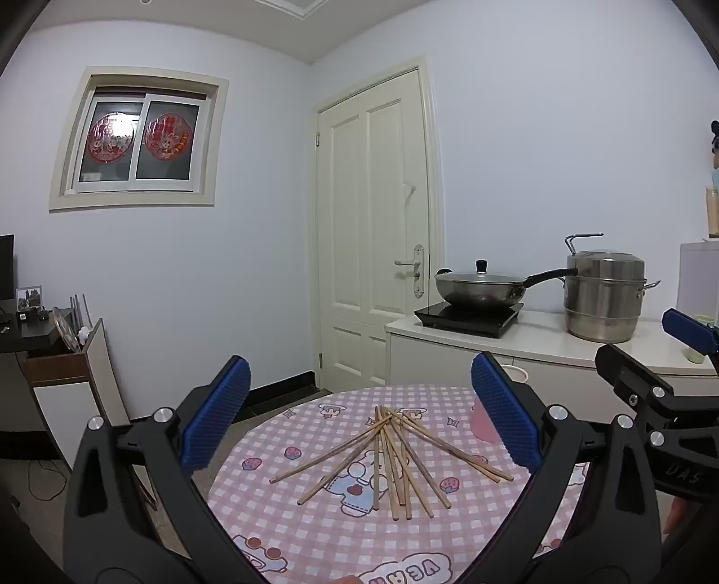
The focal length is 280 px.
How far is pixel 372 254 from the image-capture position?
1.519m

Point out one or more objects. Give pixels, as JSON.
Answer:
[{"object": "dark desk", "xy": [27, 332]}, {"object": "pink checked cloth", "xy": [314, 529]}]

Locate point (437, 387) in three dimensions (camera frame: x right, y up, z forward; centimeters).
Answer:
(16.7, -24.3, 56.4)

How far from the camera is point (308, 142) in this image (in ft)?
5.941

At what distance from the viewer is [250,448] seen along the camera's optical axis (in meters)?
0.347

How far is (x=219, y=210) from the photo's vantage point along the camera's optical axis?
1.436m

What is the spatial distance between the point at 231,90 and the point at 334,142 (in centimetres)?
81.2

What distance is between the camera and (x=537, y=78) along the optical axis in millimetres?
797

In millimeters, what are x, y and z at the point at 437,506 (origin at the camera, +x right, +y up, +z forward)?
(91, -276, 241)

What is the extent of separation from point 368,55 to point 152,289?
1942 mm

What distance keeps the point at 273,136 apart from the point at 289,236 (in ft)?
2.318

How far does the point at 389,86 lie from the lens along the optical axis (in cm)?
133.9

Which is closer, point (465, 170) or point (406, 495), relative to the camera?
point (406, 495)

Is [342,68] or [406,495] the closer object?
[406,495]

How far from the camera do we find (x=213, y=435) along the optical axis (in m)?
0.076

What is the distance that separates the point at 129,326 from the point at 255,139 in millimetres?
1356

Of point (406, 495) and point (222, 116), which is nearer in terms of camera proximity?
point (406, 495)

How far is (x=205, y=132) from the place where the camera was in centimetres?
135.8
